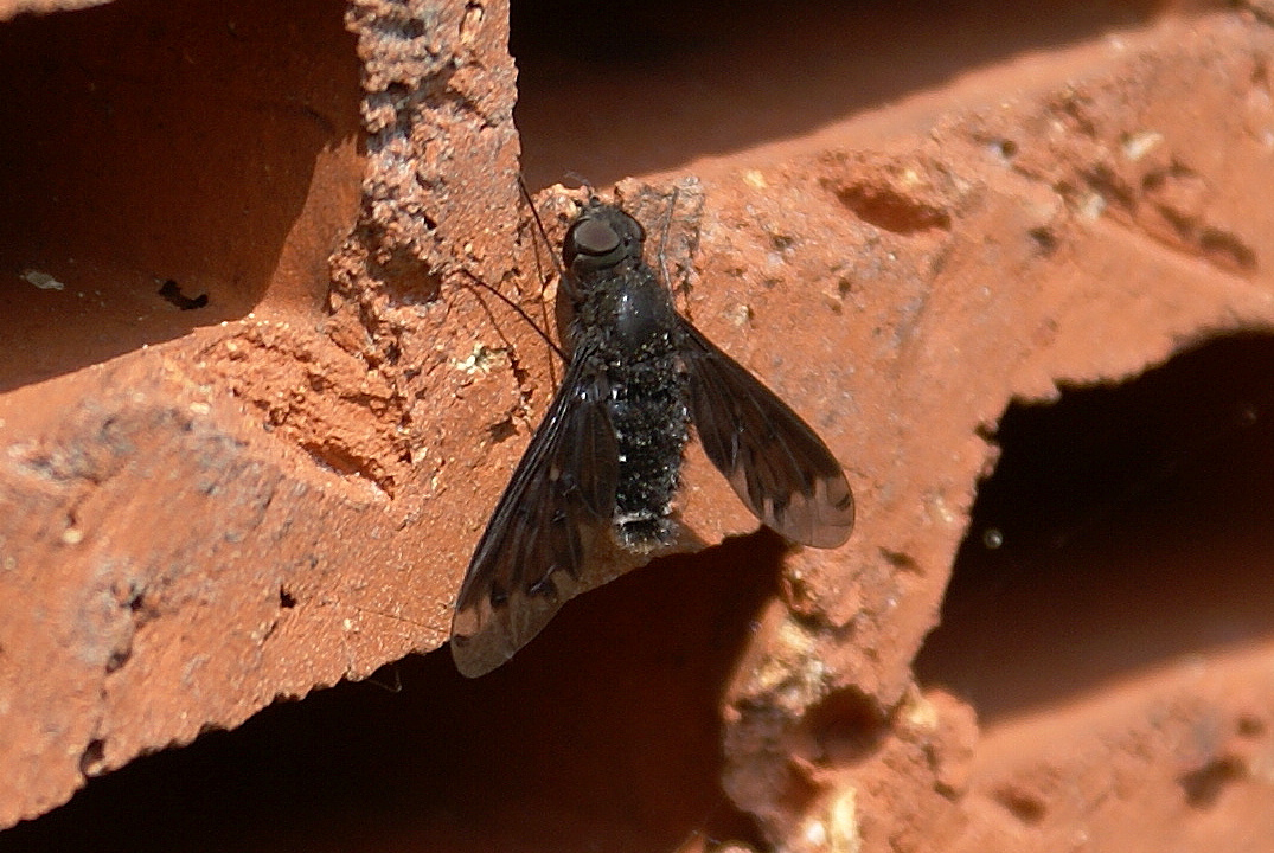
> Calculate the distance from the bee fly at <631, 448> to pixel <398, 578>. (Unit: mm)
About 11 millimeters.
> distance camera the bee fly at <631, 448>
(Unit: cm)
It's 7.2 centimeters away.
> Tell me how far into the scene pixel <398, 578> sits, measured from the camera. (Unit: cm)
Close to 6.5 centimeters.
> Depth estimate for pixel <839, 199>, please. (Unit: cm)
It's 7.4 centimeters away.
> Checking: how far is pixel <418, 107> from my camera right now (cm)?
It's 6.2 centimeters away.
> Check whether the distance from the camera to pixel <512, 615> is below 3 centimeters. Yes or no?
No
